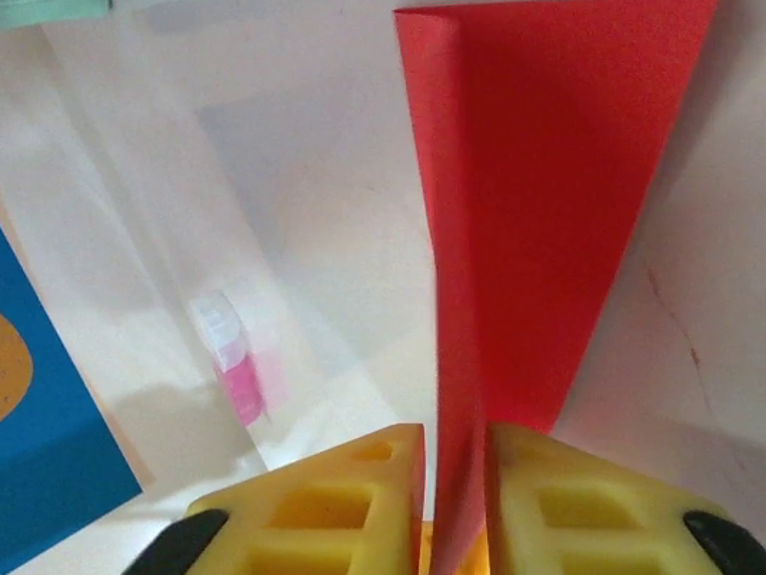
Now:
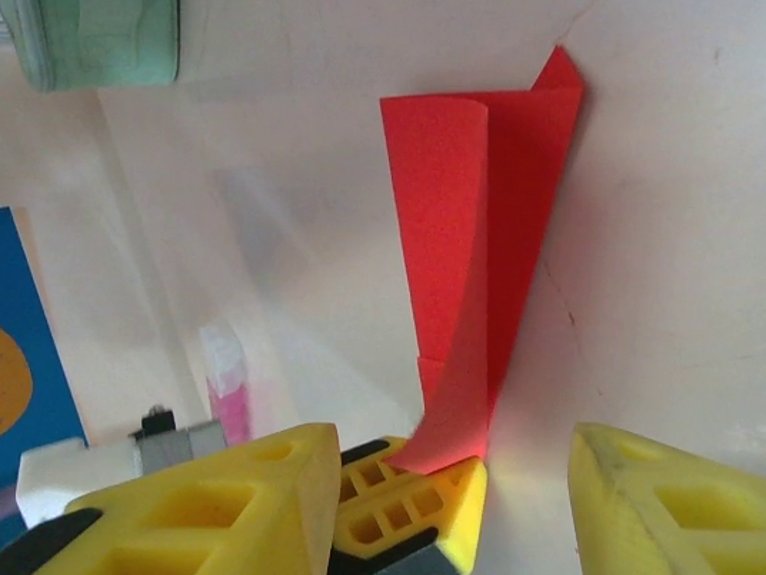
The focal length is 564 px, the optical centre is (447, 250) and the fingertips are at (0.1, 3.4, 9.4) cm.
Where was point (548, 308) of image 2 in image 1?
[650, 334]
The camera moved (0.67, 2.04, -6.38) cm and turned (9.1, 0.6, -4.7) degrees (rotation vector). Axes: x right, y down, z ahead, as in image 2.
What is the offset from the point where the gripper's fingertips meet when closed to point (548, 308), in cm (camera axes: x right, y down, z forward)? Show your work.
Same point in image 1: (650, 334)
Lens distortion: small
With the camera's turn undone = (650, 334) rotated by (-9.1, -0.6, 4.7) degrees = (640, 445)
Shift in y = 445 - 308 = 137 px
Pixels from centre = 445 - 250 = 195 px
Depth = (focal length * move down - pixels from centre * move ahead) / shift = (564 * 2.04 - 195 * (-6.38)) / 137 = (1150.56 - (-1244.1)) / 137 = 2394.66 / 137 = 17.5 cm
Right of the camera = (x - centre x) * depth / focal length = (548 - 447) * 17.5 / 564 = 3.1 cm
Down from the camera = (y - centre y) * depth / focal length = (308 - 250) * 17.5 / 564 = 1.8 cm
Offset = (right, down, depth) - fingertips = (3.1, 1.8, 17.5) - (0.1, 3.4, 9.4) = (3.0, -1.6, 8.1) cm
Between the fingers? no
